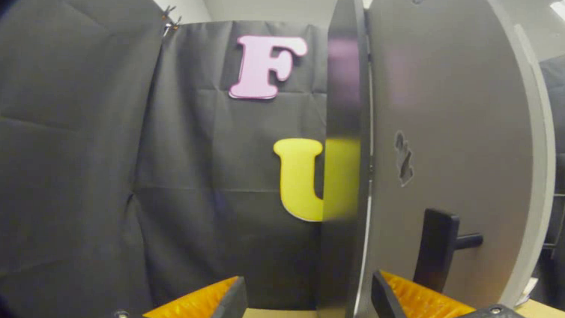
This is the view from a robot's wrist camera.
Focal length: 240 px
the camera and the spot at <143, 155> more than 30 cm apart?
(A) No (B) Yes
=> (B) Yes
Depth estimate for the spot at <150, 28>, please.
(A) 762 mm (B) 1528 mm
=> (A) 762 mm
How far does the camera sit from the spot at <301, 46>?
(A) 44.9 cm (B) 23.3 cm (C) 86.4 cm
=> (C) 86.4 cm
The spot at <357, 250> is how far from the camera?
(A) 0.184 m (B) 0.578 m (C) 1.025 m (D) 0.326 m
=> (D) 0.326 m
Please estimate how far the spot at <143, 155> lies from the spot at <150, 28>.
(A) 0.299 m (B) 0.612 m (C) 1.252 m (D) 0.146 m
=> (B) 0.612 m
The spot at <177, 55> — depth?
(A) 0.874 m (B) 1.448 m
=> (A) 0.874 m
